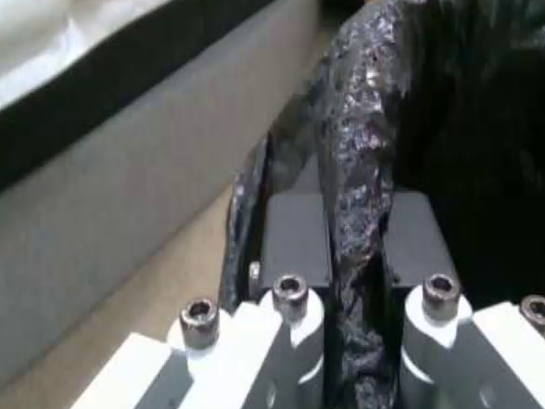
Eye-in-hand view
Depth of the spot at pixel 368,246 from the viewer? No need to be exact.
4 inches
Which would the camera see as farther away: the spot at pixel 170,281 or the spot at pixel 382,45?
The spot at pixel 170,281
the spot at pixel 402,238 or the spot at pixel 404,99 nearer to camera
The spot at pixel 402,238
